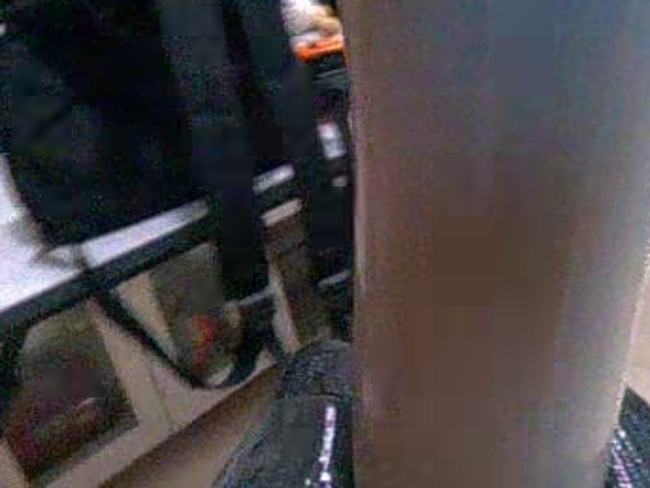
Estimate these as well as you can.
What's the distance from my viewpoint to the surface at (415, 473), in centimeters? 5.8 cm
How far is it from the surface at (368, 464) over to the surface at (360, 402), in centimeters? 0.5 cm
what depth is the surface at (270, 34) at
Use centimeters. 60.2 cm
What's the distance from my viewpoint to the surface at (170, 215), in centimeters? 67.1 cm
Give me the range from the camera to the surface at (294, 138). Use centimeters. 62.2 cm
If you measured straight from the surface at (294, 138) to the surface at (415, 473) with a ruler, what would you get, in centimeters? 57.3 cm
